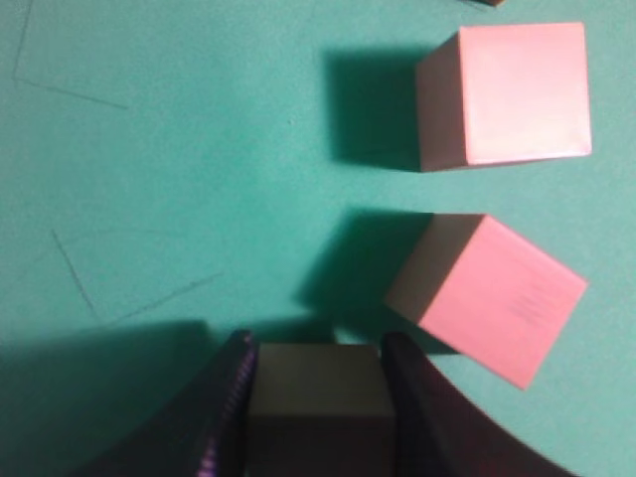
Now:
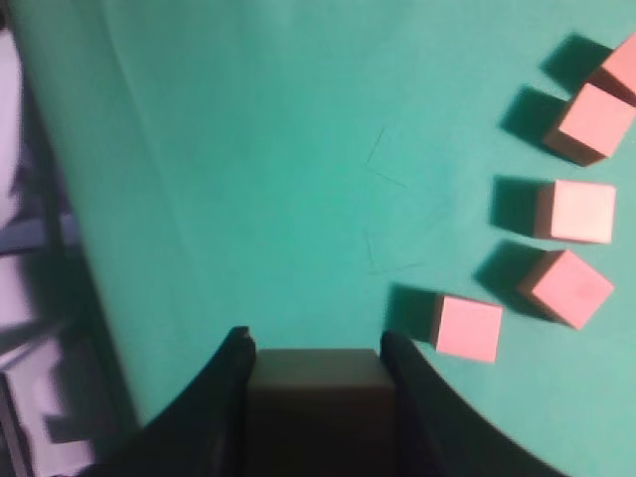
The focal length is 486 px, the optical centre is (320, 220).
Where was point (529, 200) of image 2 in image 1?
[403, 89]
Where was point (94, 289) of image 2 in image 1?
out of view
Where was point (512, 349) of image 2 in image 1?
hidden
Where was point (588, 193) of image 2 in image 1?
[533, 46]
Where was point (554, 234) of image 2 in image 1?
[471, 156]
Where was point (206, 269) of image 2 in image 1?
out of view
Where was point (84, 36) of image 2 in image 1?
out of view
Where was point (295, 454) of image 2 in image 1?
moved
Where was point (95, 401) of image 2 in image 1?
out of view
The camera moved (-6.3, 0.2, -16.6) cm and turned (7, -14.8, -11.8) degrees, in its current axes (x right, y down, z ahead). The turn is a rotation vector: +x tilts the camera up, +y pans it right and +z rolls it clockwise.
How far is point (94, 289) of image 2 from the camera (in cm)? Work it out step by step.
Match in image 1: out of view, so can't triangulate
Estimated depth ≈ 32.8 cm
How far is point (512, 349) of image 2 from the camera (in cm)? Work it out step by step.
Match in image 1: hidden, so can't triangulate
Estimated depth ≈ 28.8 cm
